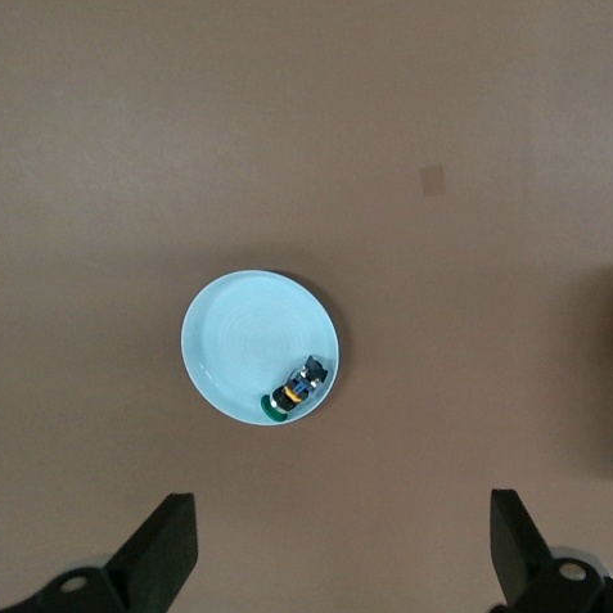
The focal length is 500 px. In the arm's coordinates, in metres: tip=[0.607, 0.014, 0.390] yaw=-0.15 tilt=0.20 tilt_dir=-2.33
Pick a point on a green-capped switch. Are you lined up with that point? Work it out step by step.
Green-capped switch: pixel (296, 387)
Spot straight below the gripper: (408, 279)
Error right in the picture: about -0.122 m
Error up in the picture: about -0.115 m
Picture right, in the arm's axes = (cos(yaw), sin(yaw)) = (cos(-0.15), sin(-0.15)) = (0.989, -0.149)
Picture up, in the arm's axes = (-sin(yaw), cos(yaw)) = (0.149, 0.989)
Move = error right * picture right + error up * picture up = -0.122 * (0.989, -0.149) + (-0.115) * (0.149, 0.989) = (-0.138, -0.096) m
Target = tip + move = (0.607, 0.014) + (-0.138, -0.096) = (0.469, -0.082) m
Length of the move = sqrt((-0.138)^2 + (-0.096)^2) = 0.168 m
Lined up (within 0.02 m)? 0.168 >= 0.02, so no
